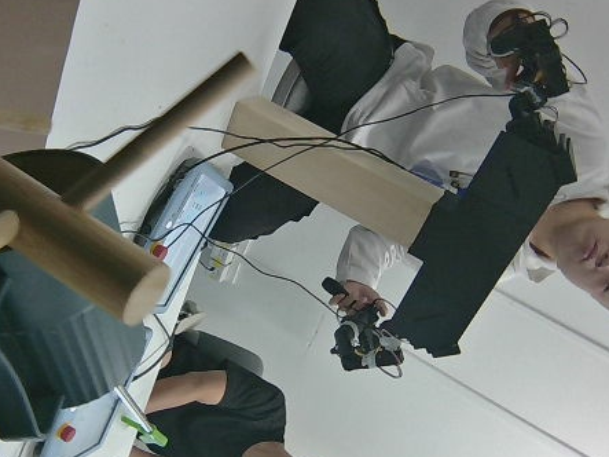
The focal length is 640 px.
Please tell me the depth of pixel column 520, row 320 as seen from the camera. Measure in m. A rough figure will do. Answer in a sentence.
The camera sees pixel column 520, row 320 at a depth of 2.5 m.
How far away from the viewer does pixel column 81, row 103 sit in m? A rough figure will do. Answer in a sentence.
The z-distance from the camera to pixel column 81, row 103 is 0.8 m.
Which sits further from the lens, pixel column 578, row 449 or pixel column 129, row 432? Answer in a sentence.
Of pixel column 129, row 432 and pixel column 578, row 449, the one with the larger depth is pixel column 578, row 449.
